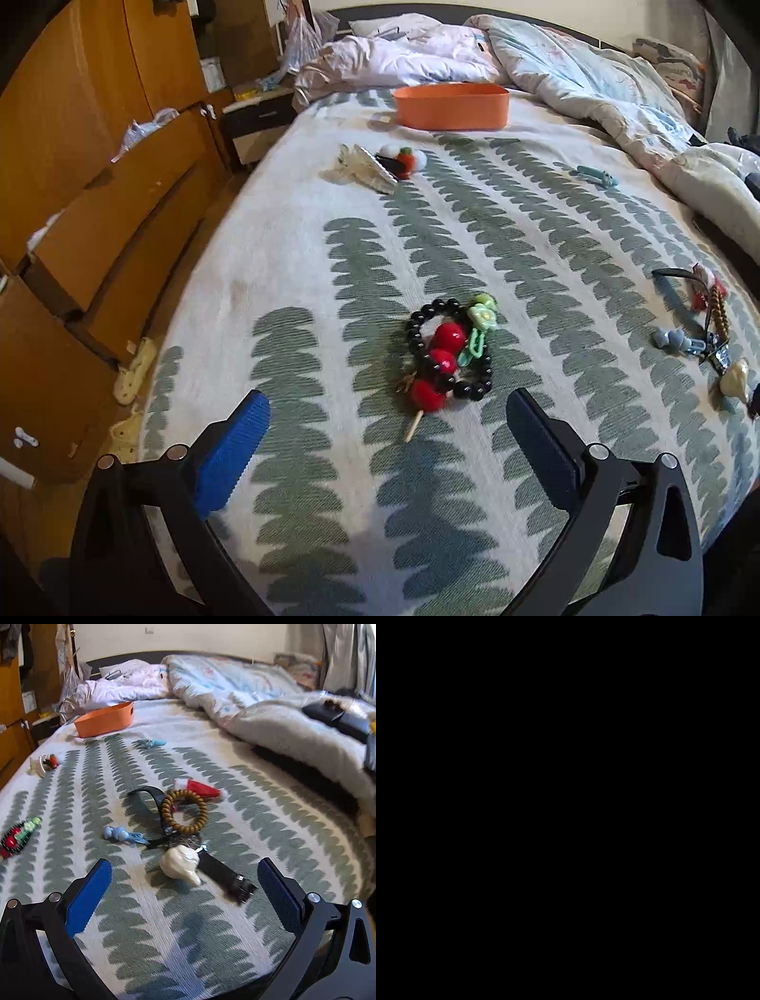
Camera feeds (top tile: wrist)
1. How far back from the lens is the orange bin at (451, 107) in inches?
Roughly 15 inches.
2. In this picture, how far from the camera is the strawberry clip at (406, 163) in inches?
The strawberry clip at (406, 163) sits about 12 inches away.
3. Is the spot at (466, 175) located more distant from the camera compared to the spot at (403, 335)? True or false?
true
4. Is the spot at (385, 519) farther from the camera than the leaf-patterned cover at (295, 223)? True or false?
false
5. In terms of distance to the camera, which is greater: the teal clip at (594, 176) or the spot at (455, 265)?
The teal clip at (594, 176), by depth.
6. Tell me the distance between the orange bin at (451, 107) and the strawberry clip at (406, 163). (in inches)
Just about 8 inches.
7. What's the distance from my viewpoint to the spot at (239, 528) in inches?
Close to 4 inches.
